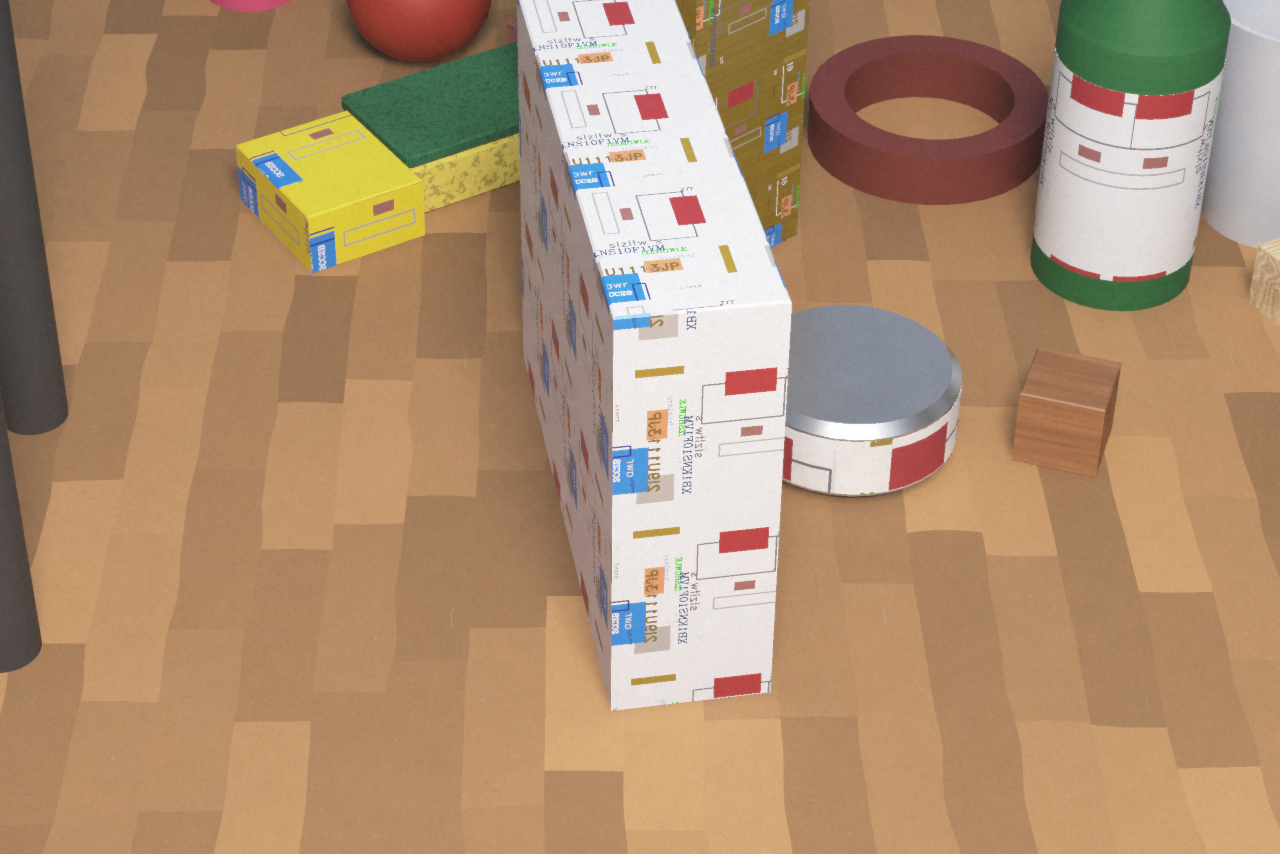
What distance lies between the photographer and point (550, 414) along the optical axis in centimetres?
103.4

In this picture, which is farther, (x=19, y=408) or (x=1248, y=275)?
(x=1248, y=275)

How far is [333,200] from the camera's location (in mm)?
1144

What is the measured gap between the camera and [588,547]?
960mm

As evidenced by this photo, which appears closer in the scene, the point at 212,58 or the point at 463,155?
the point at 463,155

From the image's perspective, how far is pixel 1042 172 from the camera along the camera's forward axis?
113.3cm

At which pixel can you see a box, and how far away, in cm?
(651, 349), 85.2 cm

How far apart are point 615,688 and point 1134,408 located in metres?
0.269

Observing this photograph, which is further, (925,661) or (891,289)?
(891,289)

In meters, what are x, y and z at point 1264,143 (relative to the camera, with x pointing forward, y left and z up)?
(1.137, -0.259, 0.117)

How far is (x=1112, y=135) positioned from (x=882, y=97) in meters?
0.197

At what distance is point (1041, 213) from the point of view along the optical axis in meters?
1.139

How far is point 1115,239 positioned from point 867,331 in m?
0.124

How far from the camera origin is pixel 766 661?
37.12 inches

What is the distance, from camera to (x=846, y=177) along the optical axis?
47.60 inches

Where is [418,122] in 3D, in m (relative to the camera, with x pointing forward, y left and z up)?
(1.188, 0.096, 0.132)

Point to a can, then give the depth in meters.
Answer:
(867, 402), 1.028 meters

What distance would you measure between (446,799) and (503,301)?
11.30 inches

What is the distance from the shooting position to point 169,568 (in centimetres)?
100.2
